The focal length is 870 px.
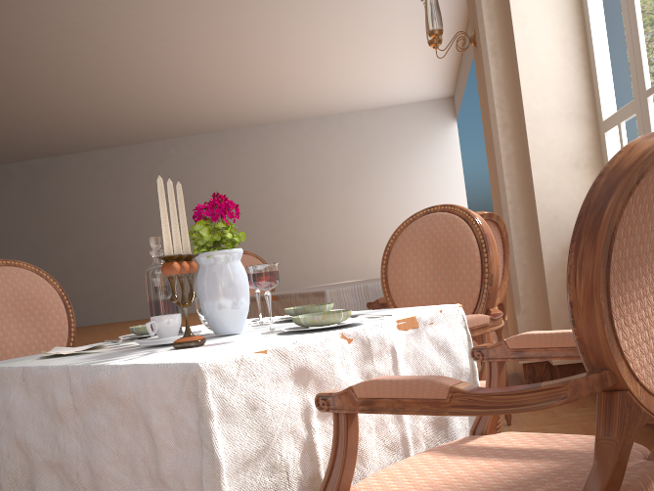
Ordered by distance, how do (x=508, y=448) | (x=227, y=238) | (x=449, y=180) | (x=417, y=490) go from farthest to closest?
(x=449, y=180) → (x=227, y=238) → (x=508, y=448) → (x=417, y=490)

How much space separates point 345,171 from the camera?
63.1 feet

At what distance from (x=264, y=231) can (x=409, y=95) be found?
438 centimetres

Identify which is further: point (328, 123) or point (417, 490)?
point (328, 123)

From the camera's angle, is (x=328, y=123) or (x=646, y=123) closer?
(x=646, y=123)

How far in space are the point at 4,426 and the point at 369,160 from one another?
1767cm

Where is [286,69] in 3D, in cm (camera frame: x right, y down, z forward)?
(-66, -289, 1427)

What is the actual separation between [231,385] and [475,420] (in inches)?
23.6

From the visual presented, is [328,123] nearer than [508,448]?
No

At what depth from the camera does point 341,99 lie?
1755 cm

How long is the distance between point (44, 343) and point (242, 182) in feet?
56.1

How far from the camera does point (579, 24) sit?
4436mm

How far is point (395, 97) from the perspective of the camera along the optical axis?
18.1 meters

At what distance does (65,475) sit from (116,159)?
1890 centimetres

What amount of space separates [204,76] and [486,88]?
9.87 meters

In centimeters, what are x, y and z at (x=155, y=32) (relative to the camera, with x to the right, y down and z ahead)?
(-221, -275, 1114)

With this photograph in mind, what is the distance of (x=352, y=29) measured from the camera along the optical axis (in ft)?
40.4

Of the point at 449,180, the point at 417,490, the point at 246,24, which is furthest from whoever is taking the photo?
the point at 449,180

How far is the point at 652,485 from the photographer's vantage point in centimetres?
131

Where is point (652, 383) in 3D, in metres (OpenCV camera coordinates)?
(0.46, 0.20, 1.25)

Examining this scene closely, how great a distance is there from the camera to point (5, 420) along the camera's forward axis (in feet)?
5.55

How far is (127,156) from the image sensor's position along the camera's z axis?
1978 centimetres

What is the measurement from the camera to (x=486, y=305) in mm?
2433
